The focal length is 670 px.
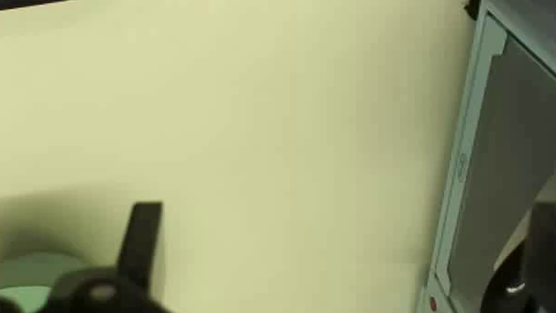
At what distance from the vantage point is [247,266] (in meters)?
0.628

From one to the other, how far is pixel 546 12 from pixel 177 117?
0.871 feet

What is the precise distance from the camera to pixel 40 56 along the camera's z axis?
470 millimetres

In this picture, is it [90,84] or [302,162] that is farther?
[302,162]

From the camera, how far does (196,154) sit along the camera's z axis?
1.785ft

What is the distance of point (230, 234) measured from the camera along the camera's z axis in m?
0.601

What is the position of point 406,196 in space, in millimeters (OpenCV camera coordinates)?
(112, 35, 609)

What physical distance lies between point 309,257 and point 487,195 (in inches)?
7.80

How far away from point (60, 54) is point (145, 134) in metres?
0.093

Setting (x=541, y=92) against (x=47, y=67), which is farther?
(x=47, y=67)

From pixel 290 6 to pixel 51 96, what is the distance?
0.188m

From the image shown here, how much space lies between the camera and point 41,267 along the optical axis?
1.714ft

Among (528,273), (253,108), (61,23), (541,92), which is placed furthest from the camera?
(253,108)

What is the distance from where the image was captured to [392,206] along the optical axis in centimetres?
61.2

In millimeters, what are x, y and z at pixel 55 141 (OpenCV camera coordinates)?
(-174, -11, 513)

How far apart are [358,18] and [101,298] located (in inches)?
16.31

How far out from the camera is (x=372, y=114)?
0.549m

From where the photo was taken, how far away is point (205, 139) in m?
0.537

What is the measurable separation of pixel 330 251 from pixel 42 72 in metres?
0.308

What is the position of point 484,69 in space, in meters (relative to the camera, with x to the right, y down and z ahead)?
(0.140, -0.060, 0.476)

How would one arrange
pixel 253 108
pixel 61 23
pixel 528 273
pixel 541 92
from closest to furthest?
1. pixel 528 273
2. pixel 541 92
3. pixel 61 23
4. pixel 253 108

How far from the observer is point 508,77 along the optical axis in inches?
17.56

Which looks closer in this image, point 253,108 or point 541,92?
point 541,92
